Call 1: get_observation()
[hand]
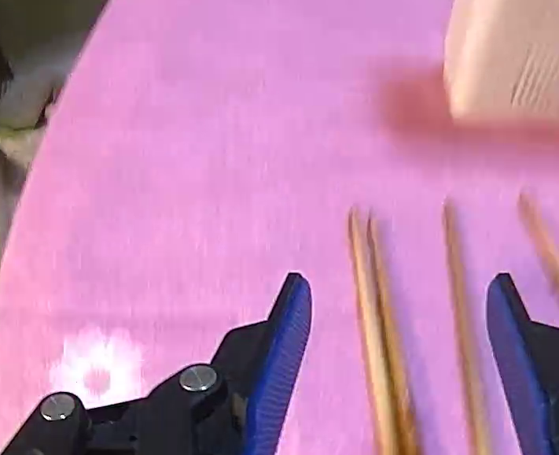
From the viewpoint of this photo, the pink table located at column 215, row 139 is 24.3 cm away.
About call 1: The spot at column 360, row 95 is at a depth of 25.9 cm.
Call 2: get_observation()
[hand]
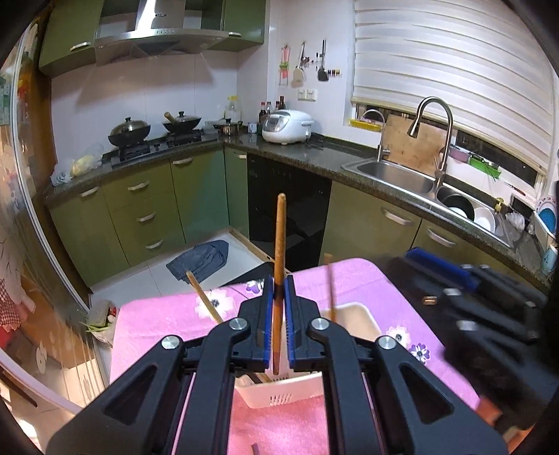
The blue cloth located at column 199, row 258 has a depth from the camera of 152.5 cm.
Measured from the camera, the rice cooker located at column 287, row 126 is 115.2 cm away.
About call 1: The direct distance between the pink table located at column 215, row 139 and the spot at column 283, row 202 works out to 5.3 cm.
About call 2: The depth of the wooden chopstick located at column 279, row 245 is 13.3 cm.
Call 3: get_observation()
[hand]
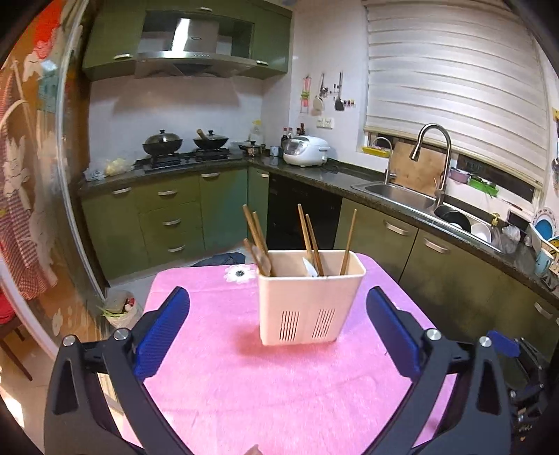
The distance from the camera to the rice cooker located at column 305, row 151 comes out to 134.5 cm.
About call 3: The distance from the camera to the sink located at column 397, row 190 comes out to 108.3 cm.
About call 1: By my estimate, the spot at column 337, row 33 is 29.3 cm from the camera.
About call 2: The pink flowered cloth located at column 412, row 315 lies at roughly 34.9 cm from the camera.
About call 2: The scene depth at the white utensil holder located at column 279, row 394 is 16.5 cm.
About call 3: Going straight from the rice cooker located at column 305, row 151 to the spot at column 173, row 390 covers 139.2 cm.
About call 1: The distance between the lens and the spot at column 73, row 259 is 20.7 cm.
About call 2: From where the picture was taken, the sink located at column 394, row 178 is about 80.7 cm away.
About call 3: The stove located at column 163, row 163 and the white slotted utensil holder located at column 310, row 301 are 150.3 cm apart.
